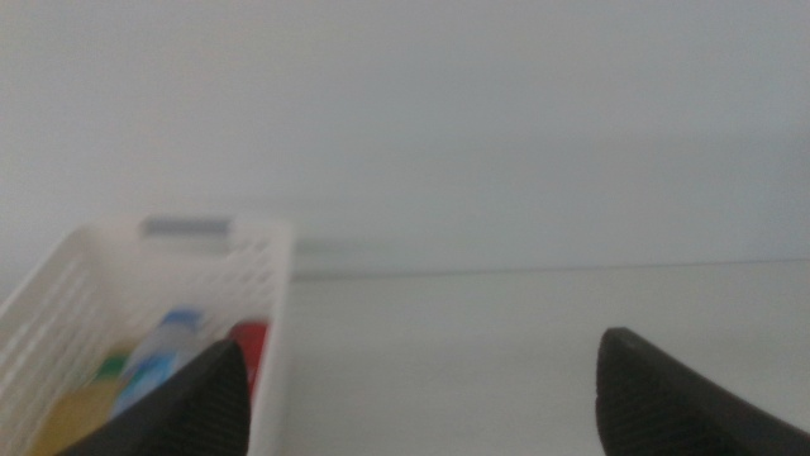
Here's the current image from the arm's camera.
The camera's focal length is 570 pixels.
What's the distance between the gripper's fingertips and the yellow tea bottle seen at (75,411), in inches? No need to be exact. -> 17 inches.
